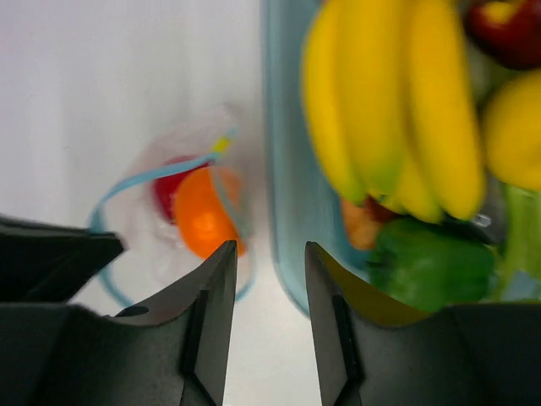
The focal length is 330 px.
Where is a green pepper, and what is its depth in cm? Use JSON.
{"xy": [431, 266], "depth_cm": 23.5}
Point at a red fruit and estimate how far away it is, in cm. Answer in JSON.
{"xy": [164, 186], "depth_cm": 31.8}
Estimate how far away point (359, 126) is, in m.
0.20
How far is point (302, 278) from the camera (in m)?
0.28
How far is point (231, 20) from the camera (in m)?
0.37
